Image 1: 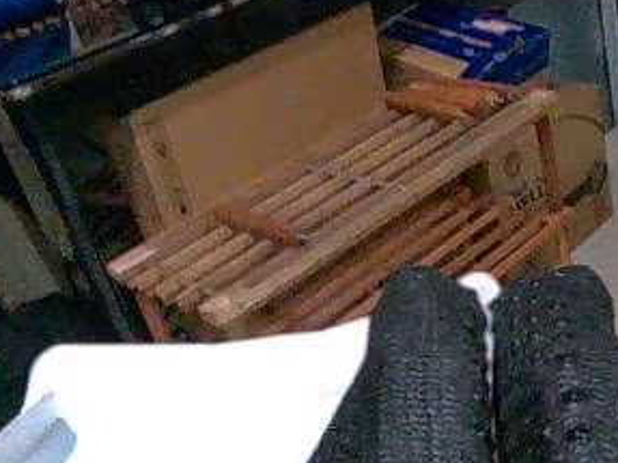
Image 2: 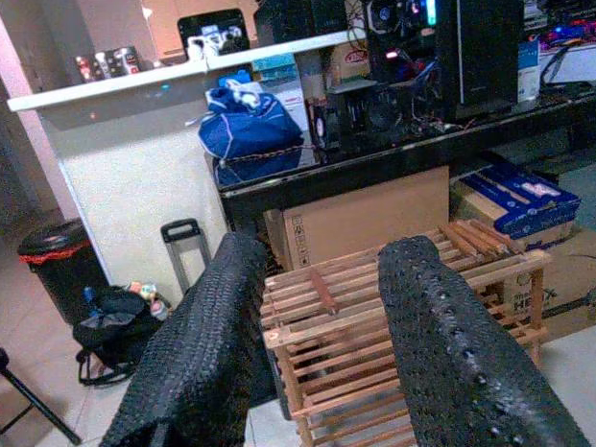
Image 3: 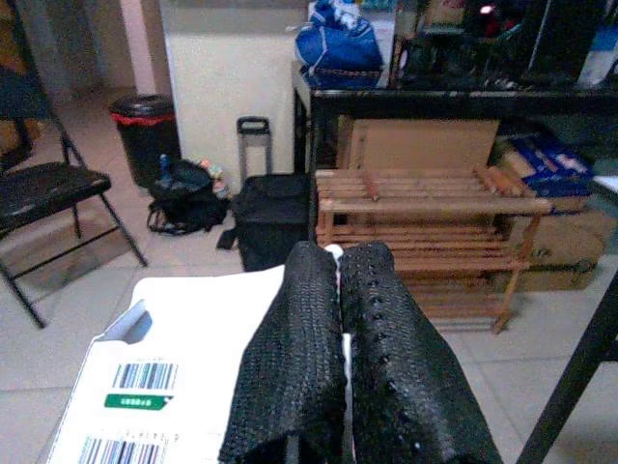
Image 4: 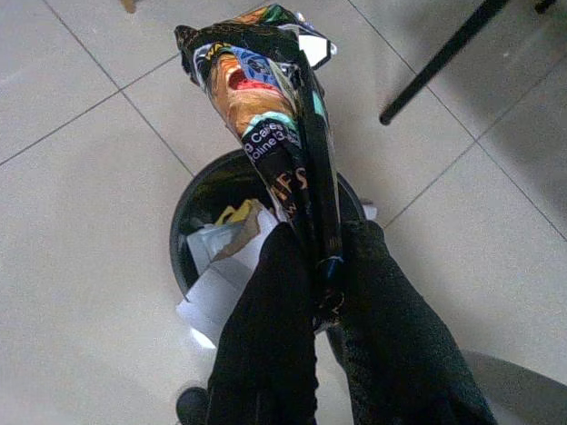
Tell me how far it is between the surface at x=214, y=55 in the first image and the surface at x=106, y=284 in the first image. Around 31.8 centimeters
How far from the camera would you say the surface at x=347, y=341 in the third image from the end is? Around 91.5 centimeters
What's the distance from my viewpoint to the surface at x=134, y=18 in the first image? Around 114.6 centimeters
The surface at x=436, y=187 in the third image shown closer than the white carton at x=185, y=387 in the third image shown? No
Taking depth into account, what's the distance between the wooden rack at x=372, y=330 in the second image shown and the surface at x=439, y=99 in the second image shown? Around 58.6 centimeters
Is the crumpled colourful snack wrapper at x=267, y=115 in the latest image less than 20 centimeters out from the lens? Yes
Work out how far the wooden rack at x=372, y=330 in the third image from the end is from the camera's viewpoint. Around 93.7 centimeters
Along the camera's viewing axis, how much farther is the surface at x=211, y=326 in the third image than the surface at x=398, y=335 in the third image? Around 6.5 centimeters
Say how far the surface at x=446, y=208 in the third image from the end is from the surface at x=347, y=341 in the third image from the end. Around 42.9 centimeters
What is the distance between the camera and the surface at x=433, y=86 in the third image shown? Around 111.3 centimeters
